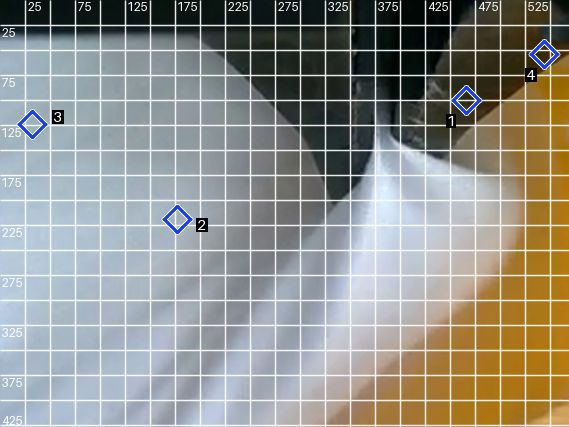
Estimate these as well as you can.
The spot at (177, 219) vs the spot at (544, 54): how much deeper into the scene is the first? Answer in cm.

9.0

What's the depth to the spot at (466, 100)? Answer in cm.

9.4

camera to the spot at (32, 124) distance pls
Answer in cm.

17.0

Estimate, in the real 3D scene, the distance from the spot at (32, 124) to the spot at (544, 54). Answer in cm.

11.7

